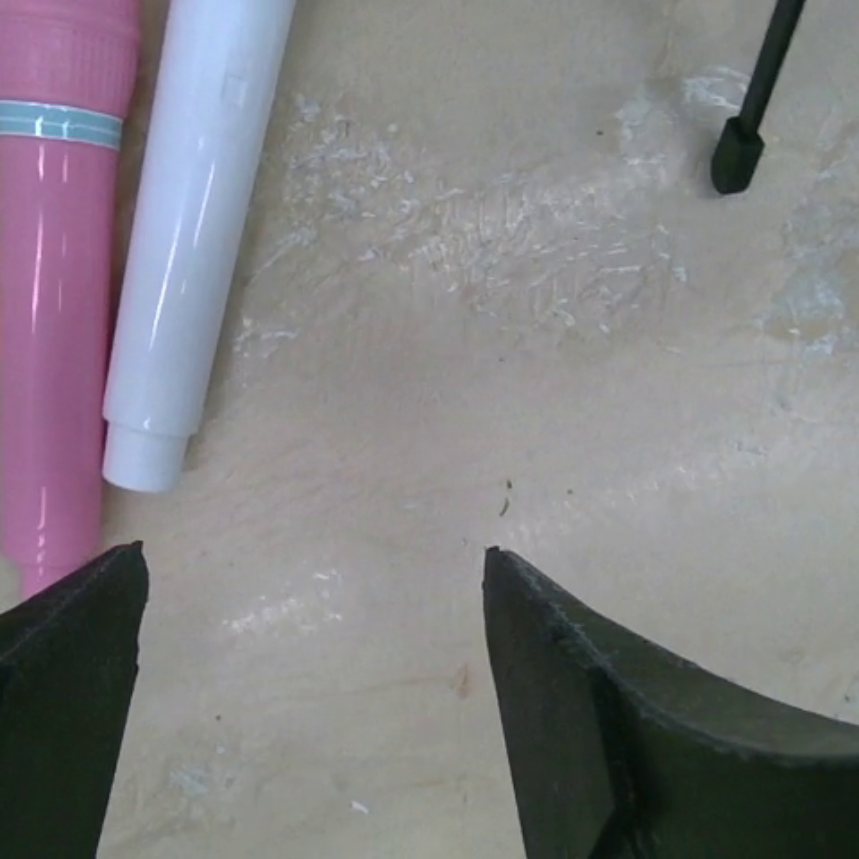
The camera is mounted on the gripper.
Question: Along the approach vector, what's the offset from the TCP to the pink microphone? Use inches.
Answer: 5.3in

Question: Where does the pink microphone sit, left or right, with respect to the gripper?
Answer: left

